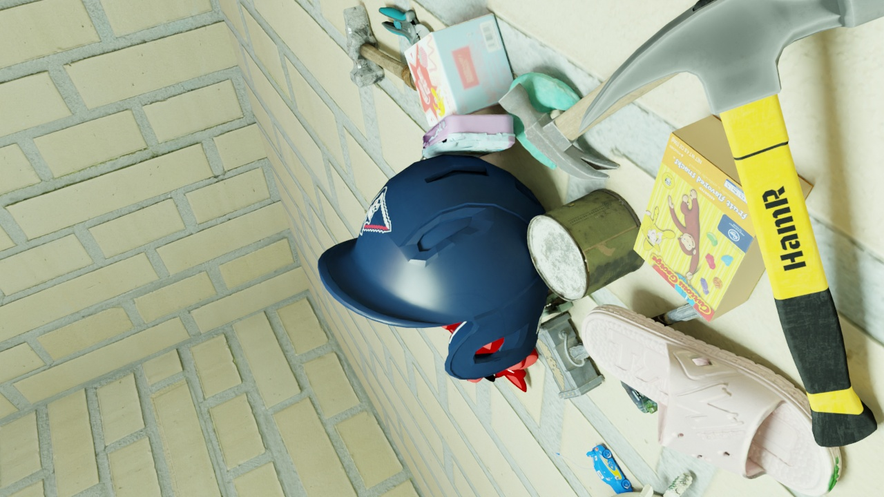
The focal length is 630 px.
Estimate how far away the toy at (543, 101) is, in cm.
63.9
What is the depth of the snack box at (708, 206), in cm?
47.5
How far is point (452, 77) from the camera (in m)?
0.668
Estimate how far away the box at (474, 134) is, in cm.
72.7
